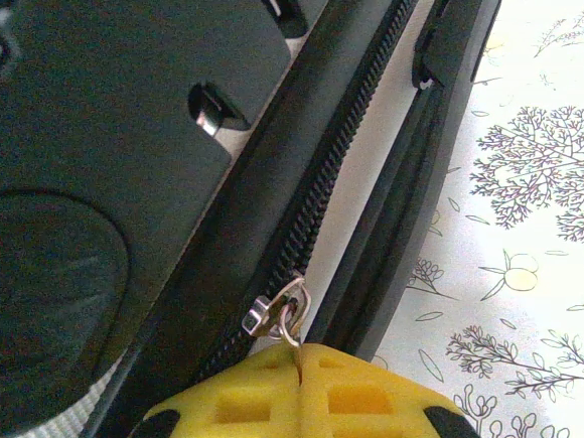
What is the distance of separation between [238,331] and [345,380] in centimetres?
2.2

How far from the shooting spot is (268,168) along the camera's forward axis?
0.071 m

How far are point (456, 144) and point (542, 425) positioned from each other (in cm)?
11.6

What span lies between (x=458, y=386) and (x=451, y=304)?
0.030 metres

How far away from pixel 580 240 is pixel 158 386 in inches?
6.00

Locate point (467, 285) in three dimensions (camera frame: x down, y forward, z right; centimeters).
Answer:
(2.7, 15.6, 7.0)

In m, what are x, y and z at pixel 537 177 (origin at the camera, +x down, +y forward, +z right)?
(-0.017, 0.159, 0.101)

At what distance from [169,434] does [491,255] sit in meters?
0.140

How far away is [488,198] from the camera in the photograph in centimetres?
16.5

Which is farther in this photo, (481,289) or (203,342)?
(481,289)

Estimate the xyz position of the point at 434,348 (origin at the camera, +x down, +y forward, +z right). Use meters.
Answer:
(0.051, 0.153, 0.056)

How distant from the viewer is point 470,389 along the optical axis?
0.142m

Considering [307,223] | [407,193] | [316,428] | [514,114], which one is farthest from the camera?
[514,114]

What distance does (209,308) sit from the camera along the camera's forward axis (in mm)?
69

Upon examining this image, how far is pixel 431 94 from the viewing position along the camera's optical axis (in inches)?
4.21

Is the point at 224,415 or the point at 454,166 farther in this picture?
the point at 454,166

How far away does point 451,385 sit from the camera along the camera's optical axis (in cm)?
14.5

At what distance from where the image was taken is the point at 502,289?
0.149 metres

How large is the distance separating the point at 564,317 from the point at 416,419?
10.9cm

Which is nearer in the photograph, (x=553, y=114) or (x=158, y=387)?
(x=158, y=387)

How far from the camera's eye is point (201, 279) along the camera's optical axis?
0.067m

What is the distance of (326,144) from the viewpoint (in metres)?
0.081

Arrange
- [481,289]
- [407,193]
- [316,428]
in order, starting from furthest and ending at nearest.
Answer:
1. [481,289]
2. [407,193]
3. [316,428]
